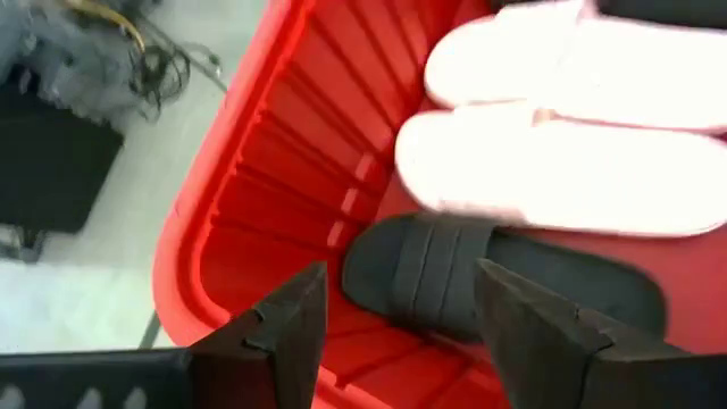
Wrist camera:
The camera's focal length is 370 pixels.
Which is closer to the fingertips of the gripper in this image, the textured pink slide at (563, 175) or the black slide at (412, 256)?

The black slide.

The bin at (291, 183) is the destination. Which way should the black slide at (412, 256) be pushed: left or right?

Left.

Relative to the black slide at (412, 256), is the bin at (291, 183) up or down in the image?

Up.

